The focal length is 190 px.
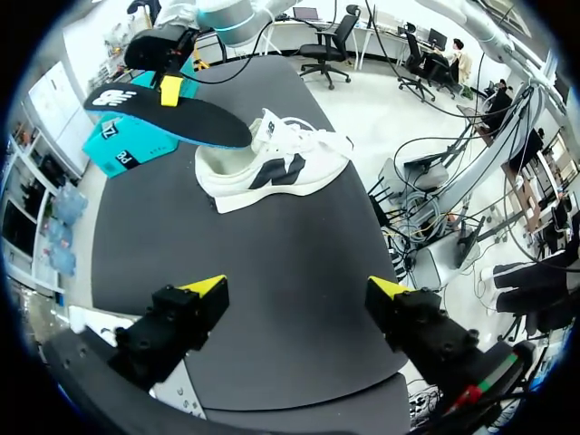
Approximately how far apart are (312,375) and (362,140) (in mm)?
1655

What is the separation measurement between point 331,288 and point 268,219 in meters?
0.156

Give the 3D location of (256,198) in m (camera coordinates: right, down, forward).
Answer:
(-0.068, -0.026, 0.336)

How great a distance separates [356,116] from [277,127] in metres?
1.746

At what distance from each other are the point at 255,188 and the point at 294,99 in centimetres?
35.7

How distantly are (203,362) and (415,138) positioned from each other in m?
2.192

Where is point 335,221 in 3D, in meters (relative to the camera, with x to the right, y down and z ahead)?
(0.072, 0.015, 0.329)

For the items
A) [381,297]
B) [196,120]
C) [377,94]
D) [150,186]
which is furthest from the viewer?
[377,94]

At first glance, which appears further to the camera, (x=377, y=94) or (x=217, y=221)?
(x=377, y=94)

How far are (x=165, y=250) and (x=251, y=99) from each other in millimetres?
477

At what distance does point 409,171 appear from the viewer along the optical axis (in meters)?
0.900

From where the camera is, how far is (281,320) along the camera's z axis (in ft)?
0.847

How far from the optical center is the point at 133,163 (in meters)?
0.386

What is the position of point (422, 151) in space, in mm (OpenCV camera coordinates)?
(1246, -597, 1483)

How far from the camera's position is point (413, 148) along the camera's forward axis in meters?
1.492

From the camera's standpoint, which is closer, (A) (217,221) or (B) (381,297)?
(B) (381,297)

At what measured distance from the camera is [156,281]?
272 millimetres

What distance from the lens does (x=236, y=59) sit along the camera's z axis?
7.305ft

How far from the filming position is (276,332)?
0.250 metres

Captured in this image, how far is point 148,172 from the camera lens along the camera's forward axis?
1.246 feet

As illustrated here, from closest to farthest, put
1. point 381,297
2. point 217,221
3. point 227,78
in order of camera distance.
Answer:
point 381,297
point 217,221
point 227,78

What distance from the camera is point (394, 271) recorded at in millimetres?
290

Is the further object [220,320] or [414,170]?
[414,170]
